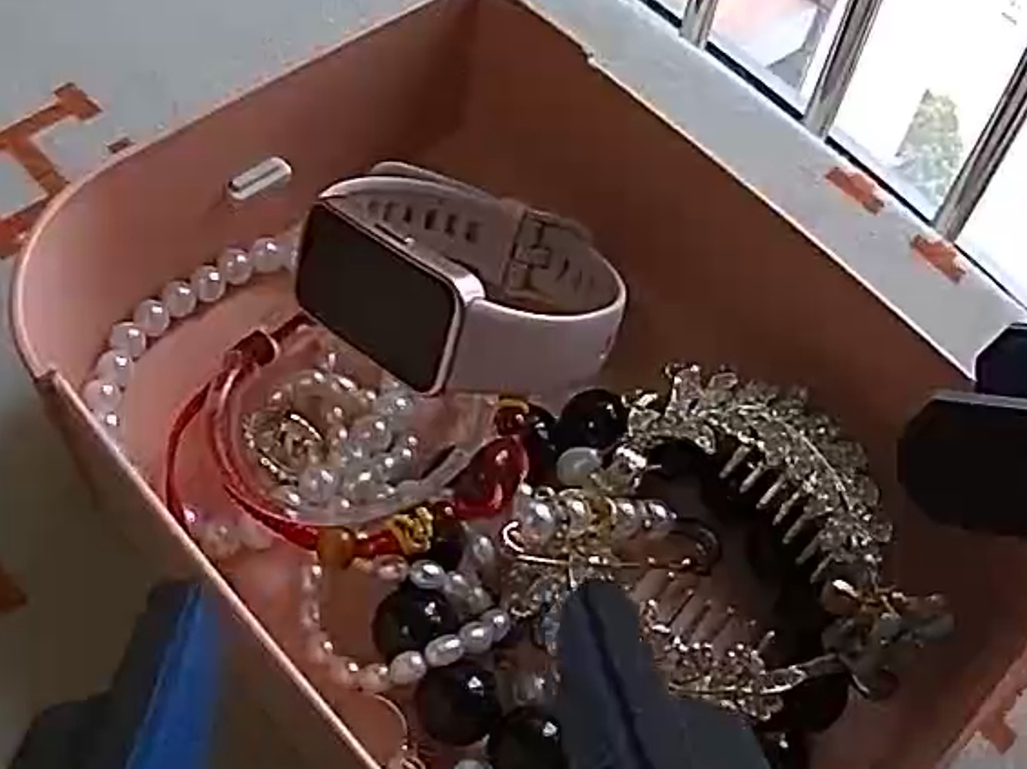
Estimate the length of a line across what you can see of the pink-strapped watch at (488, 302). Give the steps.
Real span ≈ 6.2 cm
Edges: (302, 238), (611, 345)
Span in pixels = sqrt((611 - 302)^2 + (345 - 238)^2) = 327 px
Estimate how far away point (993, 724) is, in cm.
19.2
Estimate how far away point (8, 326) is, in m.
0.242
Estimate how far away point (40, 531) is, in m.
0.213
